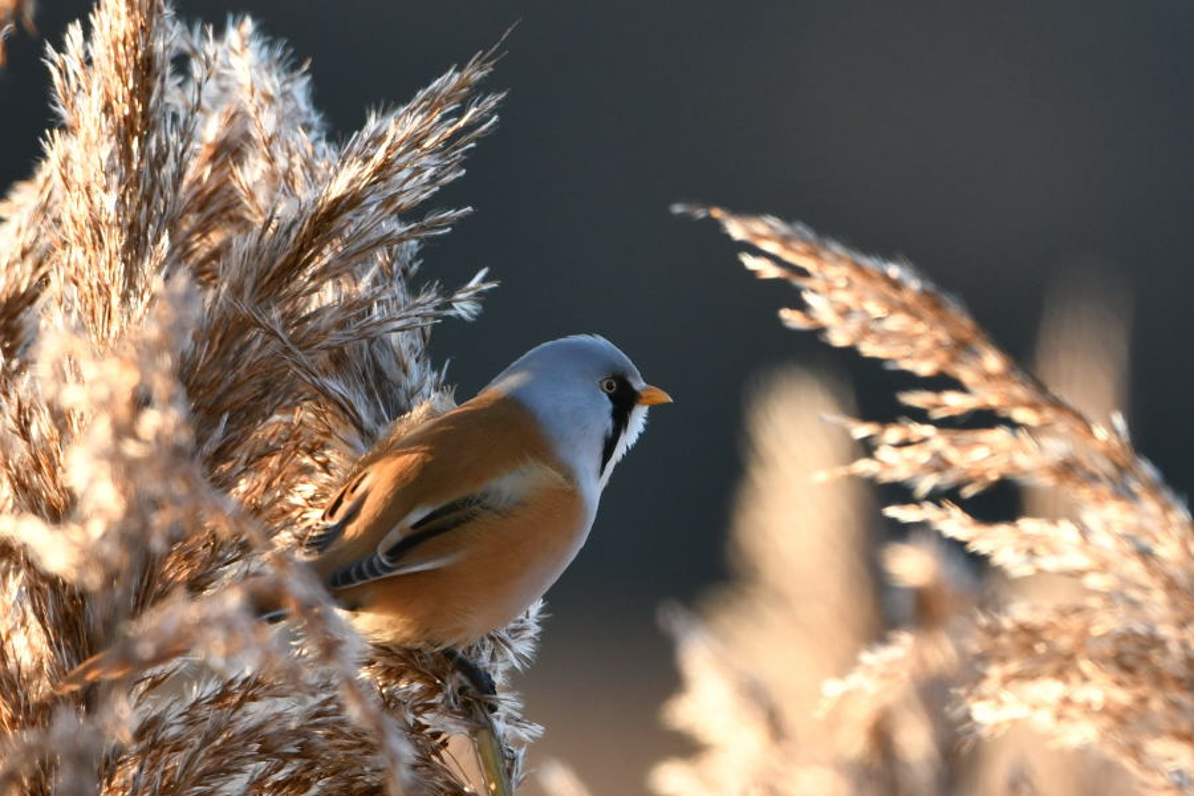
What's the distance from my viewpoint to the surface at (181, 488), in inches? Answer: approximately 10.8 in
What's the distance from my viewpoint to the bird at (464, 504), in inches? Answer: approximately 19.0 in
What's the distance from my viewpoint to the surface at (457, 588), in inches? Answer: approximately 18.2 in
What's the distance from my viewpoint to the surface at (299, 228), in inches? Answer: approximately 15.5 in
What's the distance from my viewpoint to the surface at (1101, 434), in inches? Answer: approximately 12.8 in
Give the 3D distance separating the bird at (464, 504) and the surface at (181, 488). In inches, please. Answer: approximately 8.3 in
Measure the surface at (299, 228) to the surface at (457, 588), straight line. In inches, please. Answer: approximately 3.9 in
